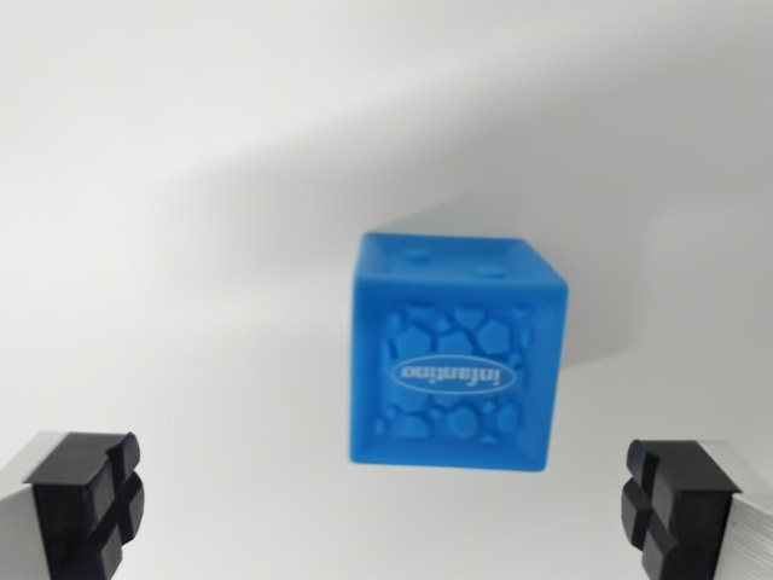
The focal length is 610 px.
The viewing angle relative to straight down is 18°.
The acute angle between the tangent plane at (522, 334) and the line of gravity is 86°.
